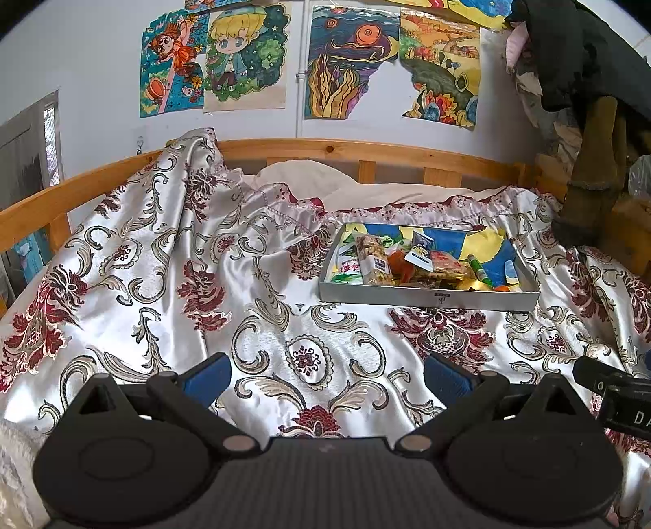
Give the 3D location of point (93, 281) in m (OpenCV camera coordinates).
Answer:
(-0.301, -0.002, 0.301)

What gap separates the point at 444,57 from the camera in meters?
0.661

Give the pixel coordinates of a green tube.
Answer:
(479, 272)

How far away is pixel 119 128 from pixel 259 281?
89.2 cm

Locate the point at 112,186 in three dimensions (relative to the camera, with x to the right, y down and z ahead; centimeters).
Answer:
(-44.9, -20.1, 48.4)

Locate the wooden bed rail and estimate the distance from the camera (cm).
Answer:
(366,152), 77.1 cm

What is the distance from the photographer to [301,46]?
0.667 m

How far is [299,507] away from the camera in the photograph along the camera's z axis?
0.042 meters

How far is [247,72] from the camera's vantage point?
70.3 centimetres

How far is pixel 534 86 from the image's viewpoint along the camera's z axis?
0.524 metres

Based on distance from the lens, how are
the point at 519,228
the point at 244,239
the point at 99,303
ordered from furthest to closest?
the point at 519,228 → the point at 244,239 → the point at 99,303

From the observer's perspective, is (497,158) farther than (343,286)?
Yes

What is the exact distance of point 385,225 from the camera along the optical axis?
24.99 inches

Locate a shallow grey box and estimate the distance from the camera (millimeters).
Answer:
(427, 300), 425 millimeters

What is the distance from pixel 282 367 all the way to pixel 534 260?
1.784 ft

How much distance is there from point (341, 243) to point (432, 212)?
26.4 cm

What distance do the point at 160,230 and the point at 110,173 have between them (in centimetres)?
23.7

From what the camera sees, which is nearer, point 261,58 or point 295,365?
point 295,365

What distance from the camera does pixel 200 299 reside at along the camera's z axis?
392mm

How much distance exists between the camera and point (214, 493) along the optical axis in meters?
0.042
